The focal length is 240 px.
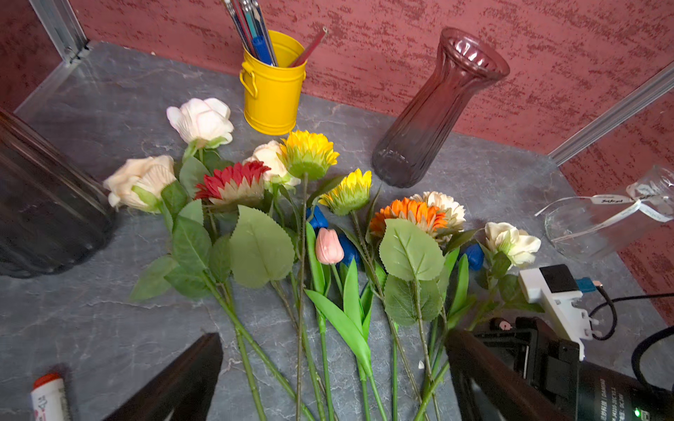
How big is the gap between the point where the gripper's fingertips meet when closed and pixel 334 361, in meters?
0.21

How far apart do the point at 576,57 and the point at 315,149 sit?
61.9cm

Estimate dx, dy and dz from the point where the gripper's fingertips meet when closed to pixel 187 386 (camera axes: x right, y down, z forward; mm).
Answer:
(-47, 3, -20)

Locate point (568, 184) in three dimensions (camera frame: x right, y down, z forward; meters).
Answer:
(0.651, -0.064, 0.655)

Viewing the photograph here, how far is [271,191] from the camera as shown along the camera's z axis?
1.115ft

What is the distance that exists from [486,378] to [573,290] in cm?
27.6

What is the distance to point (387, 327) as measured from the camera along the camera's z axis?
30.7cm

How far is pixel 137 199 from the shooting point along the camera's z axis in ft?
0.84

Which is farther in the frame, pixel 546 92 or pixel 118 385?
pixel 546 92

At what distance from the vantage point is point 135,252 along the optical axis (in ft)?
0.87

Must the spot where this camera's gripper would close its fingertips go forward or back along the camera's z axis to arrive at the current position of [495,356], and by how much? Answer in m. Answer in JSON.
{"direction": "back", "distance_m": 0.019}

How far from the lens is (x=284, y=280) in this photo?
0.30 metres

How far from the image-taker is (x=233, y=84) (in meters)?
0.45

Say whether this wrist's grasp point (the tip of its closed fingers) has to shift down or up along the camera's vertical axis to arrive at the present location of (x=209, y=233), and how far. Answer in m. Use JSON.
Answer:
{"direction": "up", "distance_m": 0.022}

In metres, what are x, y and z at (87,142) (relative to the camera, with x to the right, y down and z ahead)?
(-0.323, -0.082, 0.310)

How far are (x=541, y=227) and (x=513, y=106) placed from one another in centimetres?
29.2

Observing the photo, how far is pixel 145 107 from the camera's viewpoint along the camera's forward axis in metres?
0.36

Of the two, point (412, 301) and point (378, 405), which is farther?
point (412, 301)

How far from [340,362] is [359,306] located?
0.200 feet

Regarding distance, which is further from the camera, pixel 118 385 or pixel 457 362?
pixel 118 385

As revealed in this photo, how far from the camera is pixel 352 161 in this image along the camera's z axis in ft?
1.46

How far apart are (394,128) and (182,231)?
0.33 meters

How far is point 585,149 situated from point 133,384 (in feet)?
3.51

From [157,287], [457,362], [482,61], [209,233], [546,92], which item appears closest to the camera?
[457,362]

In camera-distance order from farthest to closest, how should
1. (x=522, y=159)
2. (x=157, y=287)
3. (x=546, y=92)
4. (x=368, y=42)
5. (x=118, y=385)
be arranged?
(x=522, y=159) → (x=546, y=92) → (x=368, y=42) → (x=157, y=287) → (x=118, y=385)

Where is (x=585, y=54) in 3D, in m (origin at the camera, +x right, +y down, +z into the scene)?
(0.535, -0.308, 0.502)

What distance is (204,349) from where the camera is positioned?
0.278 ft
